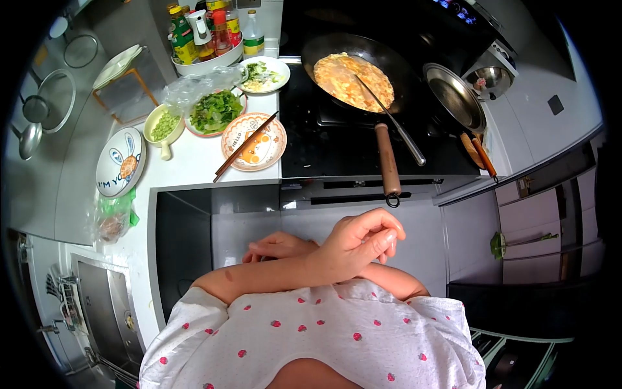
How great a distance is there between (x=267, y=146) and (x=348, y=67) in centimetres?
36.0

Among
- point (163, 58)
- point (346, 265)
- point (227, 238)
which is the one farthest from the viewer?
point (227, 238)

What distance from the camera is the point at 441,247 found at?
135.0 cm

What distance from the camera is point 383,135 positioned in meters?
0.37

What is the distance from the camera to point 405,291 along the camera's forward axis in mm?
275

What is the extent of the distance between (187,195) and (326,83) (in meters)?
0.77

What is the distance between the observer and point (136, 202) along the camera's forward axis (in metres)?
0.43

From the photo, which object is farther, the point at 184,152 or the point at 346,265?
the point at 184,152

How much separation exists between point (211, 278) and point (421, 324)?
0.29 m

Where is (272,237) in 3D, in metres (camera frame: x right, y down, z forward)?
(-0.055, 0.070, 0.306)

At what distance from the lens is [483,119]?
0.53 meters

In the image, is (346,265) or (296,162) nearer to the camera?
(346,265)

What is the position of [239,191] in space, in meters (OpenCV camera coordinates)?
(-0.408, -0.010, 1.154)

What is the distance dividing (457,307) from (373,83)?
608 millimetres

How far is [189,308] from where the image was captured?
170 millimetres

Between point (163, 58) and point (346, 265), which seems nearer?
point (346, 265)

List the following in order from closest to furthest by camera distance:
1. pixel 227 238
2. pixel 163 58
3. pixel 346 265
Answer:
pixel 346 265, pixel 163 58, pixel 227 238

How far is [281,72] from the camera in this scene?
1.944 ft

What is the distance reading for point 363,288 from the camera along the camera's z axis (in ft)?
0.80

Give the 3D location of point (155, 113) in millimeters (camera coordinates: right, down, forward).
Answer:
(-491, -256, 470)

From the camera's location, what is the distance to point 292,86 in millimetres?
597

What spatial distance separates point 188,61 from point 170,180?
368mm

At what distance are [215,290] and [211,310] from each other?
0.05 metres
